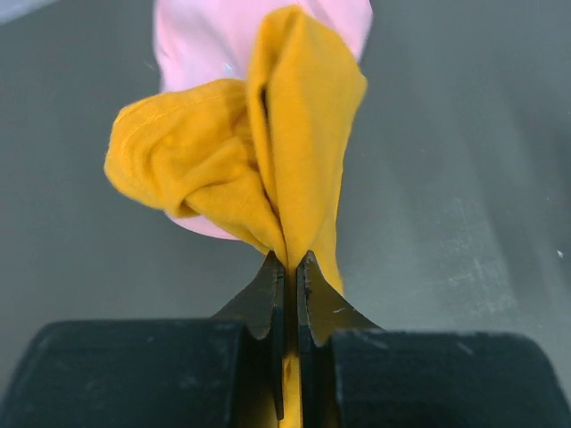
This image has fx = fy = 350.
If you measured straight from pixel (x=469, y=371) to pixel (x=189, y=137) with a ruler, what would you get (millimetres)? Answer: 142 mm
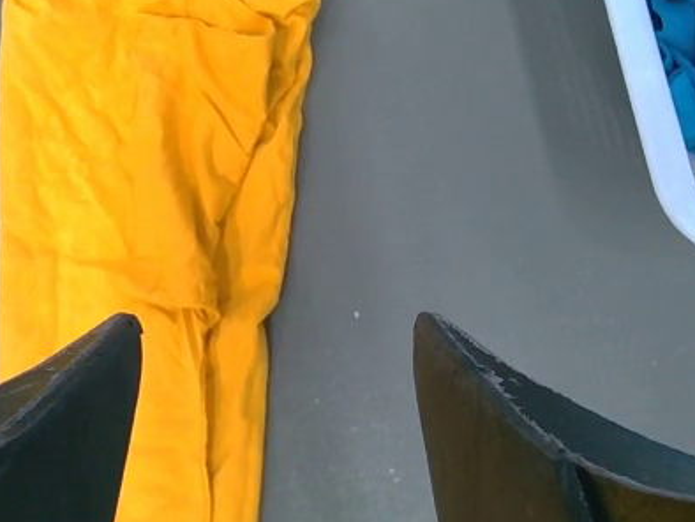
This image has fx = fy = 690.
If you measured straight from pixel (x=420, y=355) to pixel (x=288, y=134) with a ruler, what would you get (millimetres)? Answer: 252 mm
